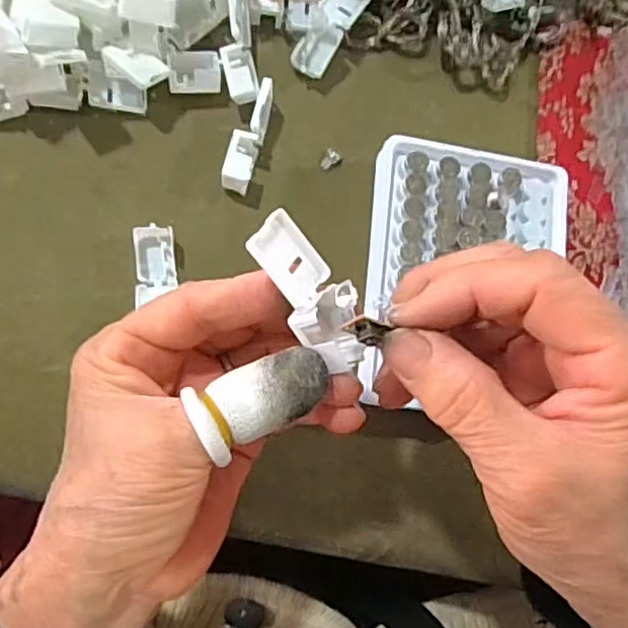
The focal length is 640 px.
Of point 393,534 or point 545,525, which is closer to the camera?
point 545,525

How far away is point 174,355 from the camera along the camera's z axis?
0.22 m

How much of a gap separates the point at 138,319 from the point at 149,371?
18mm

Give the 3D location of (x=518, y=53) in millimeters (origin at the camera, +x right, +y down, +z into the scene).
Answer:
(113, -144, 365)

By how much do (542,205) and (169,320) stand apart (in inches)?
8.11

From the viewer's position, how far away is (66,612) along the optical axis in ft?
0.66

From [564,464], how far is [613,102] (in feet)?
0.89

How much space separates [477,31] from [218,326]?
0.805 ft

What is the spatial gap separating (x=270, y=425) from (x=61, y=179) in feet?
0.59

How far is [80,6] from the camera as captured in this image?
0.29 metres

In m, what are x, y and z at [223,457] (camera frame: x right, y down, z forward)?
(-0.029, 0.045, 0.197)

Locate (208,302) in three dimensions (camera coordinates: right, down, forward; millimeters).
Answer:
(-35, -4, 212)

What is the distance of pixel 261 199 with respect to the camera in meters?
0.32

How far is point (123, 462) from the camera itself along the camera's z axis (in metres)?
0.19

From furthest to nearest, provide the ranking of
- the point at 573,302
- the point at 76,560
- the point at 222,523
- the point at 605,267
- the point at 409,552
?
the point at 605,267 → the point at 409,552 → the point at 222,523 → the point at 76,560 → the point at 573,302

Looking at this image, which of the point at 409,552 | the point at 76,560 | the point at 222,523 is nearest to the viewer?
the point at 76,560

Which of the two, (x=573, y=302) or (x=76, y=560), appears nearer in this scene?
(x=573, y=302)

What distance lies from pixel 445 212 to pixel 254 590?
22.4 centimetres

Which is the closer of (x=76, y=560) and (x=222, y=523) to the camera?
(x=76, y=560)

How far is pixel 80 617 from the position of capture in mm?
203

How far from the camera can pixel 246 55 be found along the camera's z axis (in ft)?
1.07

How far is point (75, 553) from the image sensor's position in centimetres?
19.5

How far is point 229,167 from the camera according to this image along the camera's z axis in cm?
30.7
